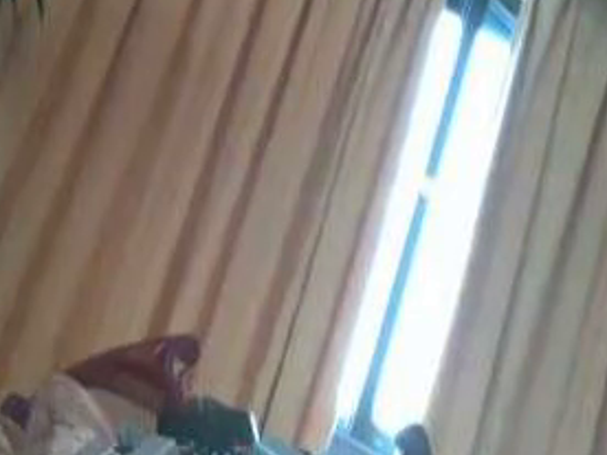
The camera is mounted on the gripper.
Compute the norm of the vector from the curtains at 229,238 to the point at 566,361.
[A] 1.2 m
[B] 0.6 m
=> A
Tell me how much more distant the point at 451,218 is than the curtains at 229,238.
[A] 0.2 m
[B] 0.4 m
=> B
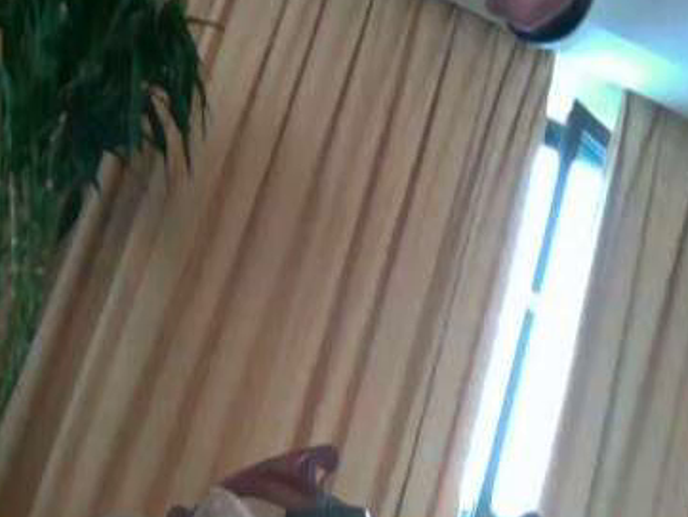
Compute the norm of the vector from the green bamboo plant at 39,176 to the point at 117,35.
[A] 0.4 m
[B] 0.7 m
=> A
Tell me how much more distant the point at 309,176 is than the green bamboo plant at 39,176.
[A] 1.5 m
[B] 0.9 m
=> B
